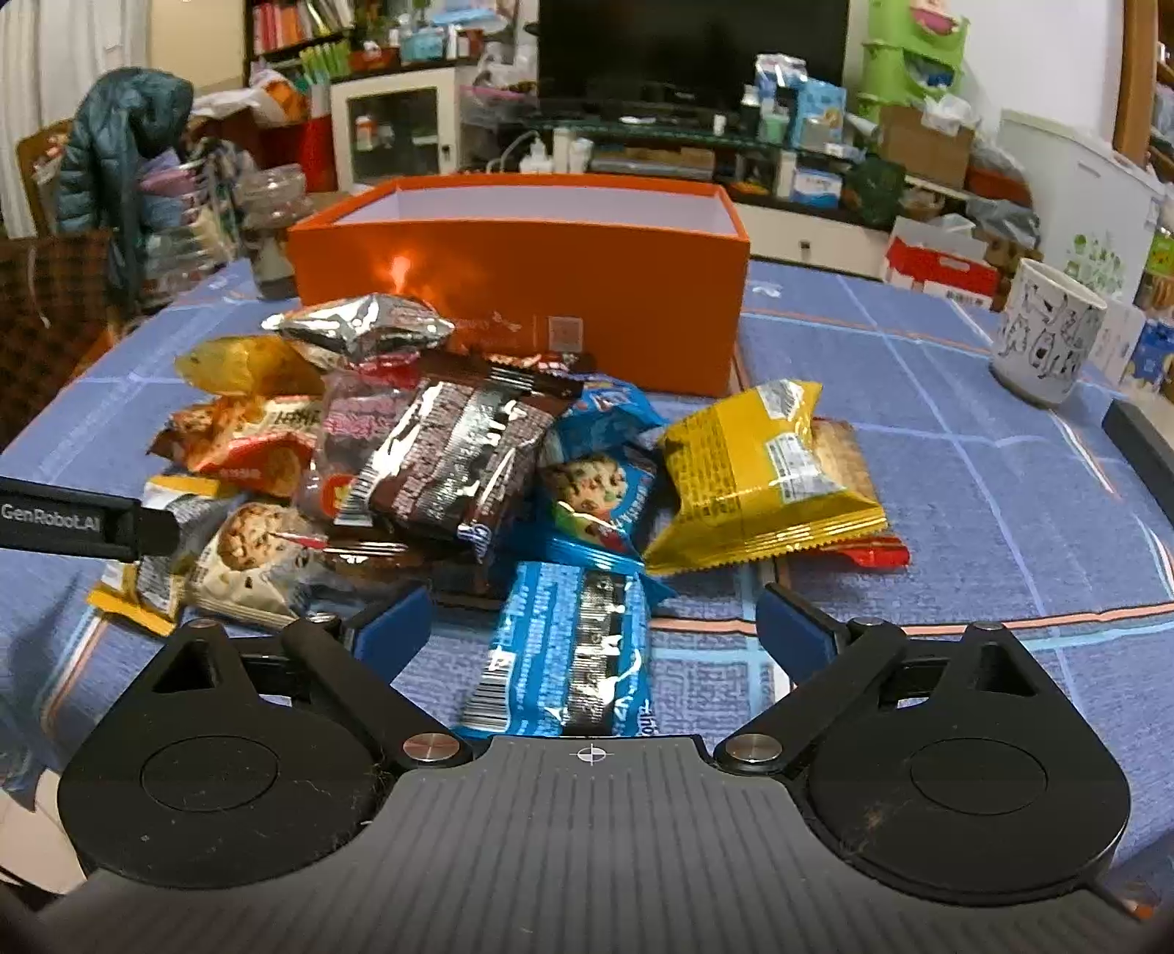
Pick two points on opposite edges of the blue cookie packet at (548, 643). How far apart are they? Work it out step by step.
Real span ≈ 5.3 cm
Edges: (490, 644), (648, 643)
Span in pixels = √((648 − 490)² + (644 − 643)²) = 158 px
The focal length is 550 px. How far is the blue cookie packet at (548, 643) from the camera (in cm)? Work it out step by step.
Depth = focal length × real span ÷ span in pixels = 550 × 5.3 ÷ 158 = 18.4 cm
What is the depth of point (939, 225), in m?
1.36
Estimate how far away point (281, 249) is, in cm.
44.0
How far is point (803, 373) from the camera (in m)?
0.37
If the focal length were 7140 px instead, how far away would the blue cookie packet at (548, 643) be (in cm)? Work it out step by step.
Depth = focal length × real span ÷ span in pixels = 7140 × 5.3 ÷ 158 = 239.5 cm
